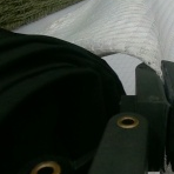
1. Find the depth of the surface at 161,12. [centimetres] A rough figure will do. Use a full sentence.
The surface at 161,12 sits 31 centimetres from the camera.
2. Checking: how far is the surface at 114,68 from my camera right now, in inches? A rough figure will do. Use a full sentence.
The surface at 114,68 has a depth from the camera of 11 inches.
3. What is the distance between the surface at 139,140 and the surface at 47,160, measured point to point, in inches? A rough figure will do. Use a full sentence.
The straight-line distance between the surface at 139,140 and the surface at 47,160 is 1 inch.
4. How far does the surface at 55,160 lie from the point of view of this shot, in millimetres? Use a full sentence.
The surface at 55,160 has a depth from the camera of 65 millimetres.
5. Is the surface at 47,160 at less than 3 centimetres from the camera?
No
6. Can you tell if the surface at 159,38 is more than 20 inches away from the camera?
No
